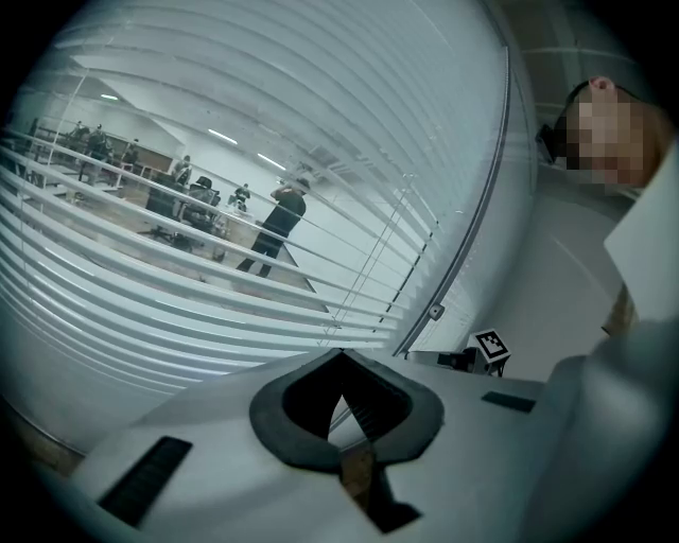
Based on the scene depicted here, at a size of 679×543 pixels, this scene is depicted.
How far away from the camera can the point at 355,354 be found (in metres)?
0.093

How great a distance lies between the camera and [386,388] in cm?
6.0

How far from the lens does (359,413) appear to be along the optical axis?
80 millimetres

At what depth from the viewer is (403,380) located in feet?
0.195

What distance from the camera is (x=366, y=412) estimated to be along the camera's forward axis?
7.4 centimetres

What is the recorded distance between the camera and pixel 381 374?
0.067 m

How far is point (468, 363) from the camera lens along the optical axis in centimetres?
21.7

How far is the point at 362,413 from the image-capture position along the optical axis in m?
0.077

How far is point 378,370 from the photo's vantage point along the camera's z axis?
7.1cm
